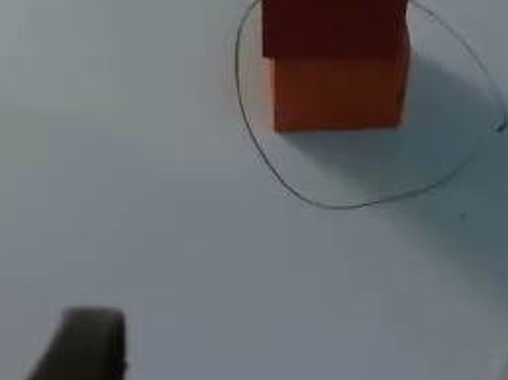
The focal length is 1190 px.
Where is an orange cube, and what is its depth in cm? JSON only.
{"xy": [316, 95], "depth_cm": 45.4}
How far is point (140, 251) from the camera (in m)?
0.44
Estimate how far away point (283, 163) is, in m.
0.46
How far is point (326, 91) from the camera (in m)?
0.45
